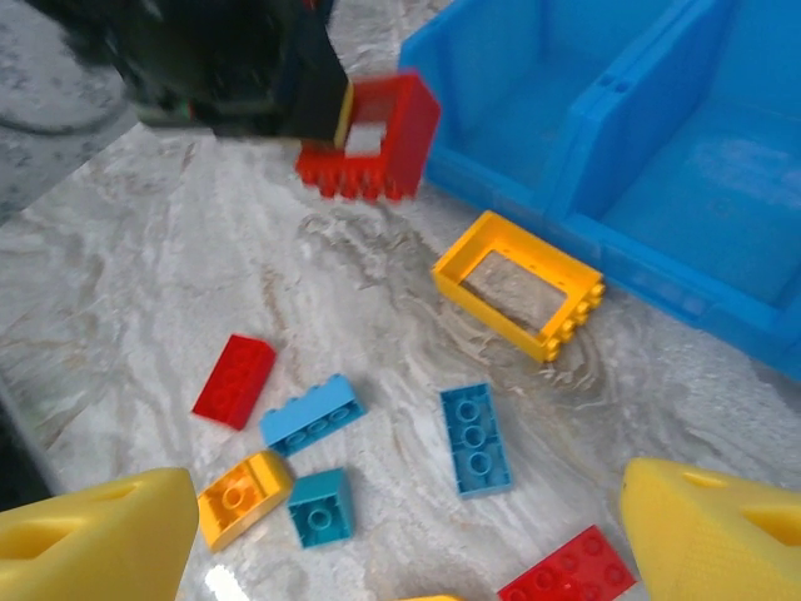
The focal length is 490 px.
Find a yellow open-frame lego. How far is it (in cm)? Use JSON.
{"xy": [493, 234], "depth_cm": 37.3}
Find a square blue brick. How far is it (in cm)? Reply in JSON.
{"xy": [321, 506], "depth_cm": 28.7}
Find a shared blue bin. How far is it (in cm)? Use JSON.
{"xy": [630, 130], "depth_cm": 32.0}
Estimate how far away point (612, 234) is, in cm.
30.4
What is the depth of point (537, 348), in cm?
31.6
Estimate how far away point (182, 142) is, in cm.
53.8
